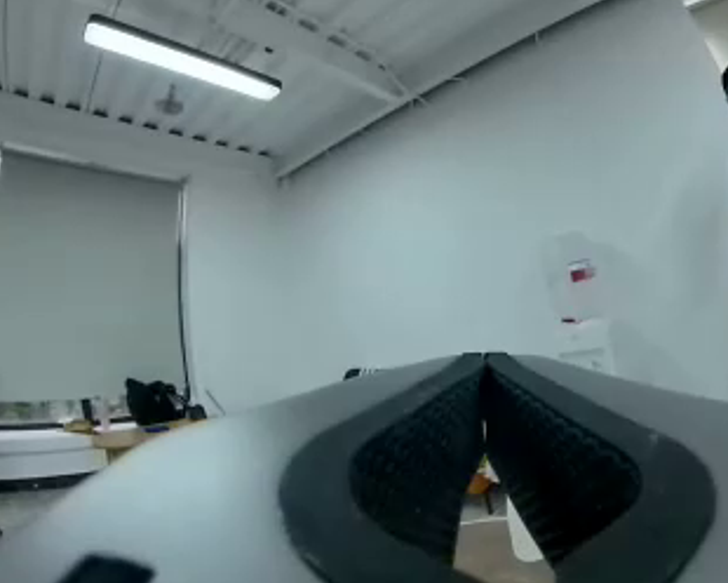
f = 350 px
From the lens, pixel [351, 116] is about 118.3 inches away.
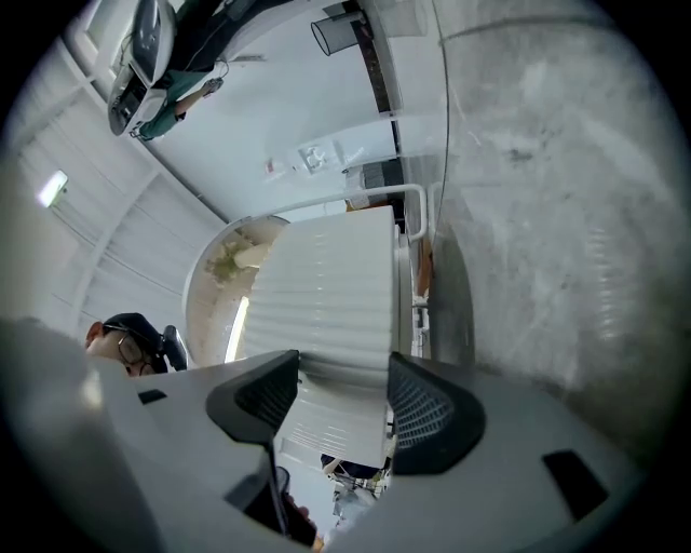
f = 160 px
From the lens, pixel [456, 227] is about 5.8 inches away.
